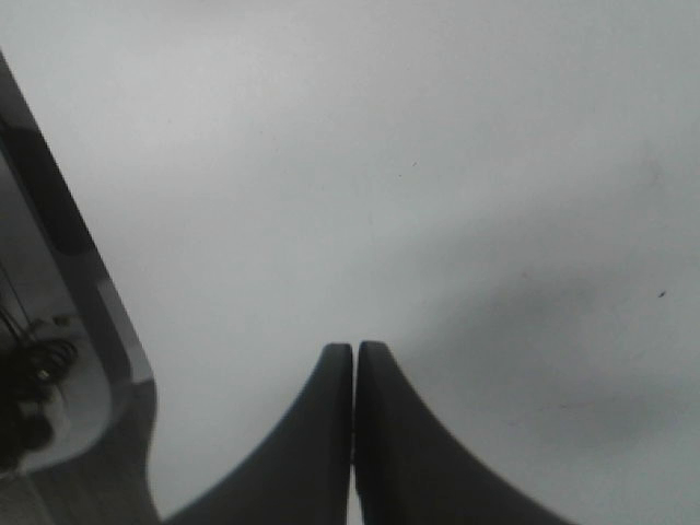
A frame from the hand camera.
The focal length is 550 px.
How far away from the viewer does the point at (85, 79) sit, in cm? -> 22.7
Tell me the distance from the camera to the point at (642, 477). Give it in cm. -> 23.8
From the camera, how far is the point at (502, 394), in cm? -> 23.6
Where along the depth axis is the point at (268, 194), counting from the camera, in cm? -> 22.9
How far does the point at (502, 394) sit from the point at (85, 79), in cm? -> 21.9
